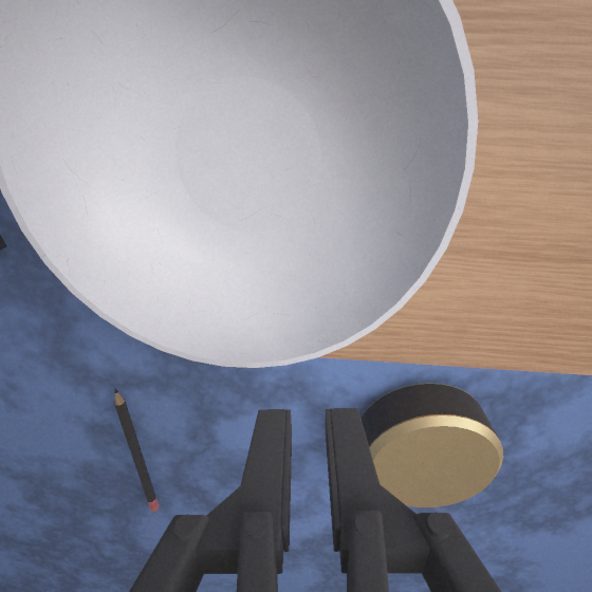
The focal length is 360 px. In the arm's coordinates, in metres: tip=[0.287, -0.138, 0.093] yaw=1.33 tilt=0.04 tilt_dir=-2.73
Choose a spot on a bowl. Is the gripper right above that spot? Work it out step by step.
Bowl: pixel (238, 163)
Going straight down, the gripper lands at: (308, 294)
Error right in the picture ≈ -0.031 m
Error up in the picture ≈ 0.060 m
Picture right, in the arm's axes = (cos(yaw), sin(yaw)) = (cos(1.33), sin(1.33)) = (0.238, 0.971)
Picture up, in the arm's axes = (-sin(yaw), cos(yaw)) = (-0.971, 0.238)
Move = error right × picture right + error up × picture up = -0.031 × (0.238, 0.971) + 0.060 × (-0.971, 0.238) = (-0.066, -0.016) m
Target = tip + move = (0.287, -0.138) + (-0.066, -0.016) = (0.221, -0.154) m
Length of the move = √((-0.066)² + (-0.016)²) = 0.068 m
Lined up (within 0.02 m)? 0.068 ≥ 0.02, so no
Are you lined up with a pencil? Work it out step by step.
Pencil: pixel (135, 450)
Going straight down, the gripper lands at: (308, 294)
Error right in the picture ≈ -0.129 m
Error up in the picture ≈ -0.138 m
Picture right, in the arm's axes = (cos(yaw), sin(yaw)) = (cos(1.33), sin(1.33)) = (0.238, 0.971)
Picture up, in the arm's axes = (-sin(yaw), cos(yaw)) = (-0.971, 0.238)
Move = error right × picture right + error up × picture up = -0.129 × (0.238, 0.971) + (-0.138) × (-0.971, 0.238) = (0.103, -0.158) m
Target = tip + move = (0.287, -0.138) + (0.103, -0.158) = (0.390, -0.296) m
Length of the move = √(0.103² + (-0.158)²) = 0.189 m
Lined up (within 0.02 m)? 0.189 ≥ 0.02, so no
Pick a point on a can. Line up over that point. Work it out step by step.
Can: pixel (431, 444)
Going straight down, the gripper lands at: (308, 294)
Error right in the picture ≈ 0.071 m
Error up in the picture ≈ -0.094 m
Picture right, in the arm's axes = (cos(yaw), sin(yaw)) = (cos(1.33), sin(1.33)) = (0.238, 0.971)
Picture up, in the arm's axes = (-sin(yaw), cos(yaw)) = (-0.971, 0.238)
Move = error right × picture right + error up × picture up = 0.071 × (0.238, 0.971) + (-0.094) × (-0.971, 0.238) = (0.108, 0.047) m
Target = tip + move = (0.287, -0.138) + (0.108, 0.047) = (0.395, -0.091) m
Length of the move = √(0.108² + 0.047²) = 0.118 m
Lined up to begin with (within 0.02 m)? 0.118 ≥ 0.02, so no
